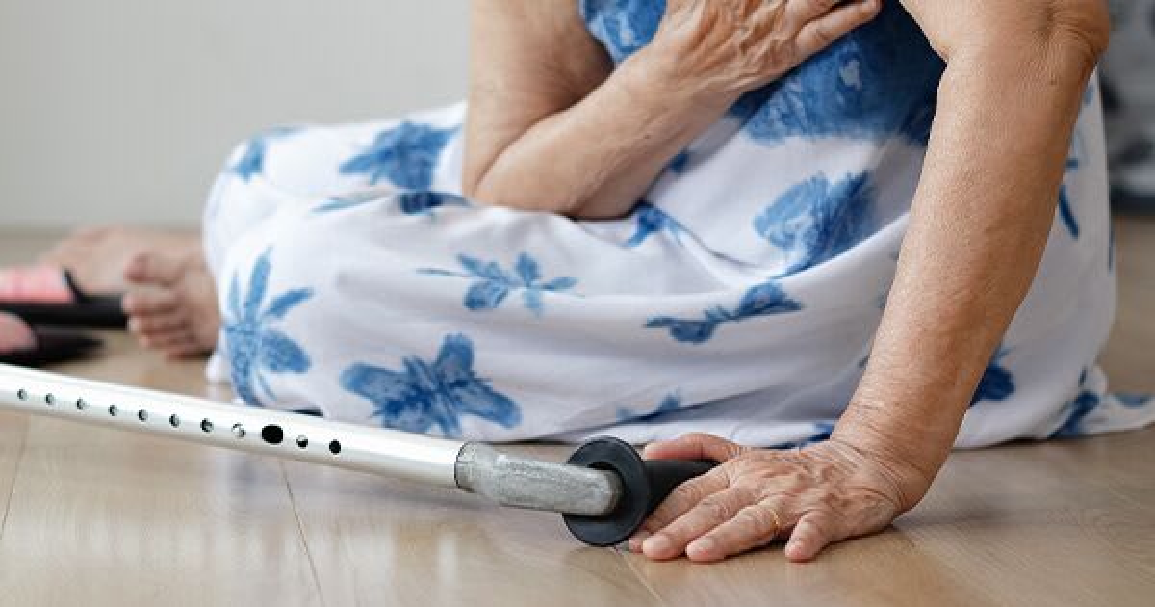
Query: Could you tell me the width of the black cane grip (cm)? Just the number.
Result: 5
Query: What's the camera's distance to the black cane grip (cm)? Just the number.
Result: 150
